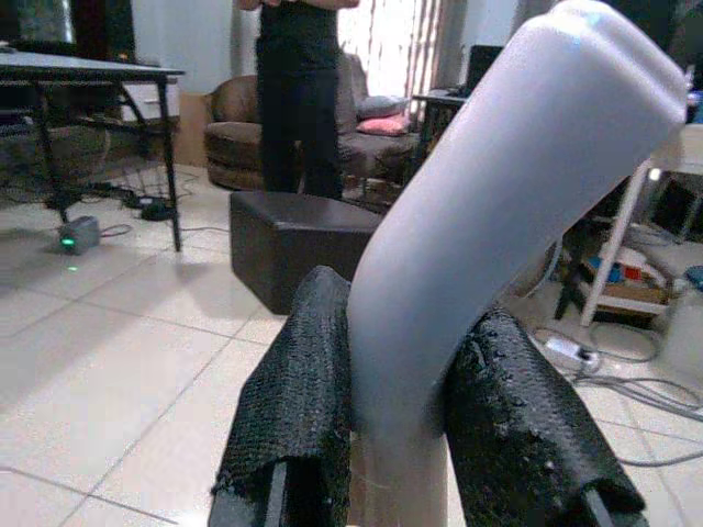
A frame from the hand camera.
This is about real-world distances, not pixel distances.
The direct distance between pixel [29, 468] and pixel [589, 347] works out to 52.5 inches.
When pixel [8, 388] and pixel [542, 371] are compared by distance to the camera, the closer is pixel [542, 371].
Out of pixel [29, 468] and pixel [444, 333], closest to the camera is pixel [444, 333].
distance from pixel [480, 249] to pixel [444, 333] is roughly 0.6 inches
In this image, the depth of pixel [439, 276] is roughly 2.6 inches.
